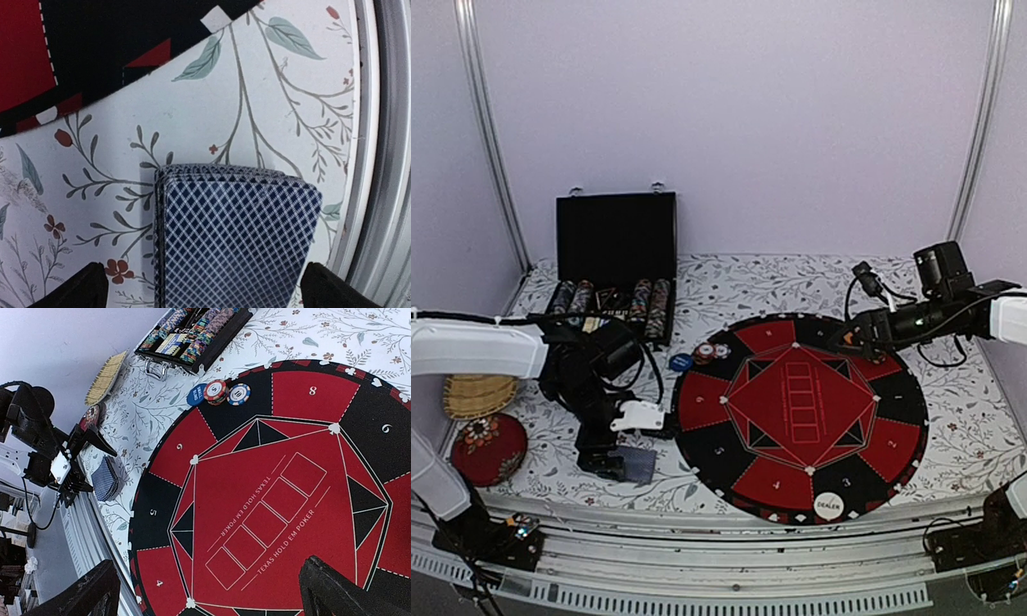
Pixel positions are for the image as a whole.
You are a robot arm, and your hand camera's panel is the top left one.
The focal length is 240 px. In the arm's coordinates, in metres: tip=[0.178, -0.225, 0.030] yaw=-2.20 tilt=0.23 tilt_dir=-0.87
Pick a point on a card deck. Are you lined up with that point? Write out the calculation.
Card deck: pixel (233, 244)
Going straight down, the gripper lands at: (203, 278)
Error right in the image ≈ 0.011 m
Error up in the image ≈ 0.017 m
Image right, in the arm's axes = (cos(yaw), sin(yaw)) = (cos(-2.20), sin(-2.20)) = (-0.589, -0.808)
Image up, in the arm's axes = (-sin(yaw), cos(yaw)) = (0.808, -0.589)
Move = error right * image right + error up * image up = 0.011 * (-0.589, -0.808) + 0.017 * (0.808, -0.589) = (0.007, -0.019) m
New position = tip + move = (0.178, -0.225) + (0.007, -0.019) = (0.185, -0.244) m
Distance to move = sqrt(0.007^2 + (-0.019)^2) = 0.02025 m
Lined up (within 0.02 m)? 0.02025 >= 0.02, so no
